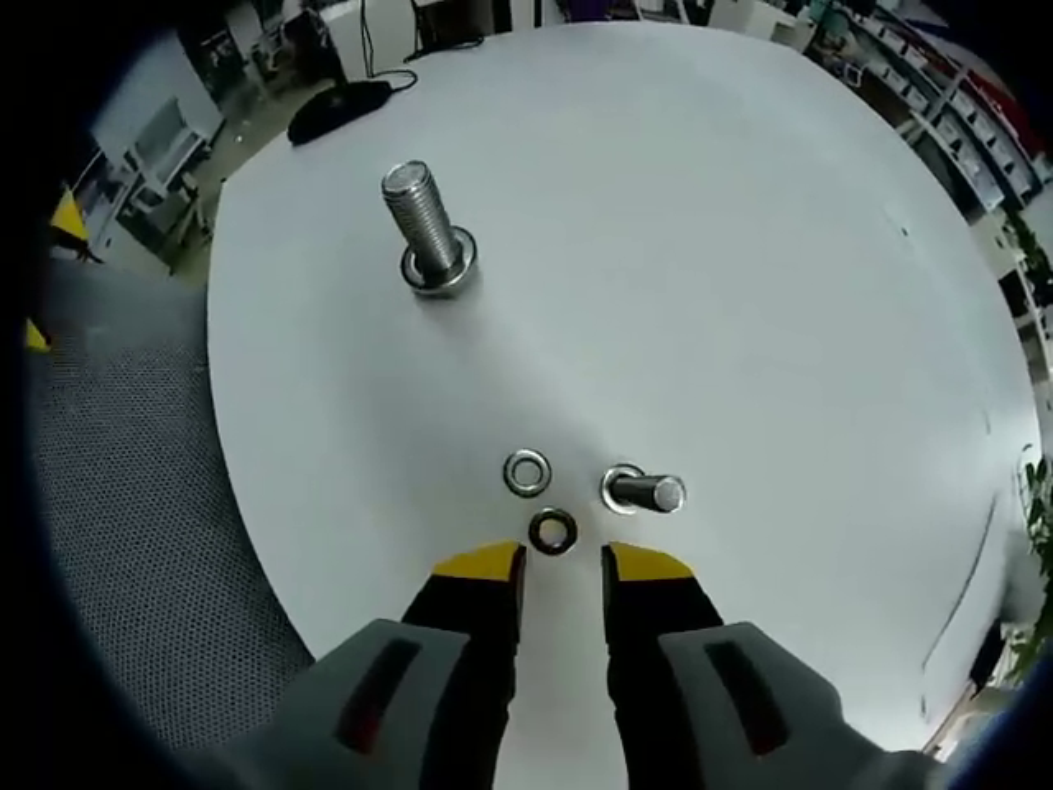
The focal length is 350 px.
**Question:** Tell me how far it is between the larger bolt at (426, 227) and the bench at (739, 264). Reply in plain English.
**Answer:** It comes to 157 mm.

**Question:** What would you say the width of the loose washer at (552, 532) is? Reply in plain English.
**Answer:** Approximately 19 mm.

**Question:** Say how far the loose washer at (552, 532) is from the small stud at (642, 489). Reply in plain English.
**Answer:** Straight line: 56 mm.

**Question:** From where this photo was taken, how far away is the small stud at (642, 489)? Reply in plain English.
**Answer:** Roughly 87 mm.

